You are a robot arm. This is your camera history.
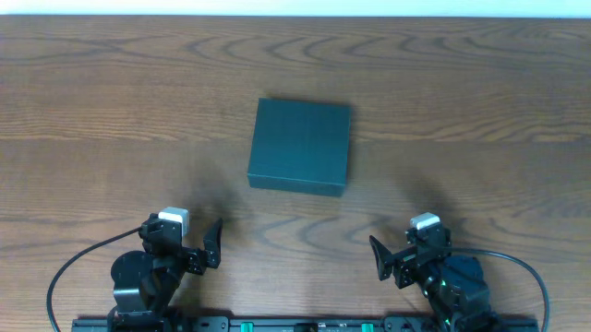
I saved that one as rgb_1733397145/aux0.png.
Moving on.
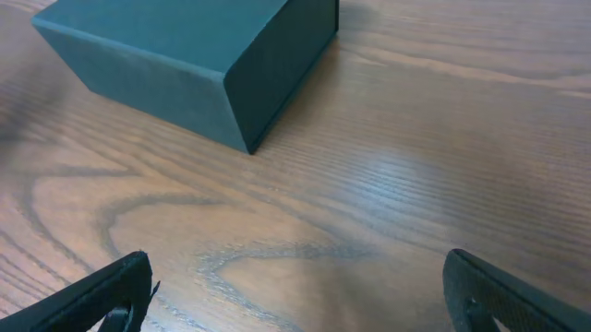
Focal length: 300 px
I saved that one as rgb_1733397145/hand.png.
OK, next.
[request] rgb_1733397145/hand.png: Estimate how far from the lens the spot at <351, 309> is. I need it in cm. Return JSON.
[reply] {"value_cm": 17.4}
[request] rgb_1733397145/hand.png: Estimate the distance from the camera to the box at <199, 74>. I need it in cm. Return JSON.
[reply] {"value_cm": 18.1}
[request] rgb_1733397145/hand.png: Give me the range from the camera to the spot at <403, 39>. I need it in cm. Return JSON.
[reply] {"value_cm": 30.4}
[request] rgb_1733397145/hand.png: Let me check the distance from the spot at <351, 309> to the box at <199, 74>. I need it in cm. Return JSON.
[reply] {"value_cm": 16.7}
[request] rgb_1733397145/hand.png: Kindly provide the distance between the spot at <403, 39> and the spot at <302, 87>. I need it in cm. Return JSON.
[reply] {"value_cm": 12.0}
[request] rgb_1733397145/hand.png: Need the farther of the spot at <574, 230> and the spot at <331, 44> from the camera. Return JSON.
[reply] {"value": "spot at <331, 44>"}
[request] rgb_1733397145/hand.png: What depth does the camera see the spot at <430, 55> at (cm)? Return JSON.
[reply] {"value_cm": 28.6}
